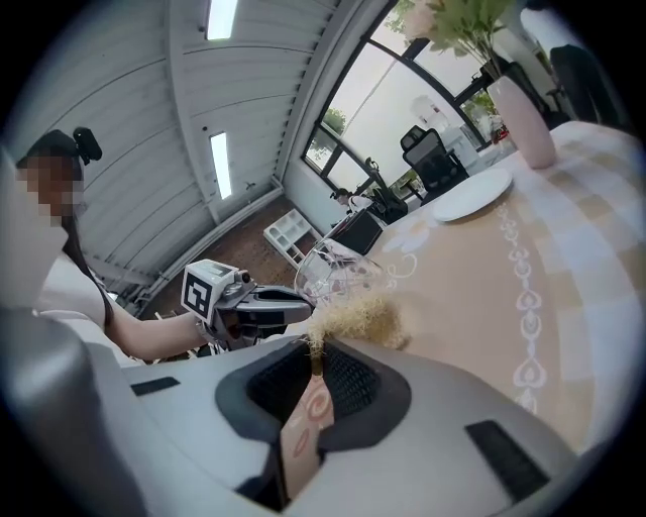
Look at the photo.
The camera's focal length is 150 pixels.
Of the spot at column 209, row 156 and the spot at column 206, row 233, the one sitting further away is the spot at column 206, row 233.
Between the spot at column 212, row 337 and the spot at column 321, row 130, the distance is 3.4 m.
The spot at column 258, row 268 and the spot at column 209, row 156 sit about 2.3 m from each other.
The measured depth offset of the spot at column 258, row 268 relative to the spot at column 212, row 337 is 3.1 m.
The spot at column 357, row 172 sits 2.6 m from the camera.
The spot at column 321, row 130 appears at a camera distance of 2.4 m.
